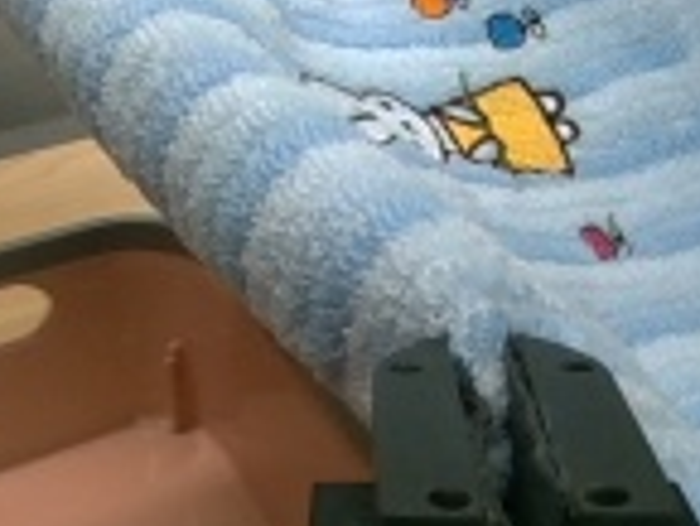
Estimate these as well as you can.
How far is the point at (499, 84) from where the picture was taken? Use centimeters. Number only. 19.0
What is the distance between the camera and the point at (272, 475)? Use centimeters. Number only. 34.2
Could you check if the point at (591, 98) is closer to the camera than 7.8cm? no
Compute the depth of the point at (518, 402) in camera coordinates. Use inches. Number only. 4.0
